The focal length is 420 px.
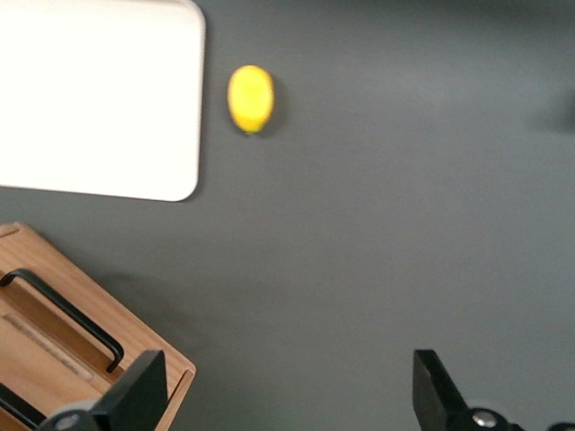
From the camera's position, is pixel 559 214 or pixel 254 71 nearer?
pixel 254 71

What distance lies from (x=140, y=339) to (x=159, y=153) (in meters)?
0.27

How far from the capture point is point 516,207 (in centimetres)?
59.0

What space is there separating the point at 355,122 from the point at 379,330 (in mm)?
315

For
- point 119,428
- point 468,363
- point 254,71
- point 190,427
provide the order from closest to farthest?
point 119,428, point 254,71, point 468,363, point 190,427

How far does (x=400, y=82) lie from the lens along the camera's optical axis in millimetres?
565

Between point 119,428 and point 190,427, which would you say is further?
point 190,427

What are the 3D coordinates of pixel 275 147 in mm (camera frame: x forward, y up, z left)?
(592, 95, 16)

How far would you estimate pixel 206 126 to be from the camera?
0.59 meters

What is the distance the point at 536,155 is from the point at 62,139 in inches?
26.32

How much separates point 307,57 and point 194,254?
32.4 centimetres

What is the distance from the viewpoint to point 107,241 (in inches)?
24.97

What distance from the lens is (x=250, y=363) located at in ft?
2.18

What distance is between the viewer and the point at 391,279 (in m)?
0.62

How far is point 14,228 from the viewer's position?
61.8cm

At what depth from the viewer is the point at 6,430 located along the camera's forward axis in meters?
0.38

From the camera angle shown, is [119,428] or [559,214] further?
[559,214]

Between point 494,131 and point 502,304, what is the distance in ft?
0.86

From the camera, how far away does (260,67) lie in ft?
1.87

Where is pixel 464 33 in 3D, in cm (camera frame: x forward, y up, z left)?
(54.7, 24.5, -23.7)

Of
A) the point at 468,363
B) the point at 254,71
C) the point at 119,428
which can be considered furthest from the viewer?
the point at 468,363

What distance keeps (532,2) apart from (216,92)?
1.445ft

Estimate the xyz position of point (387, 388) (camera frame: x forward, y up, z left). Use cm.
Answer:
(66.0, -27.6, -16.0)
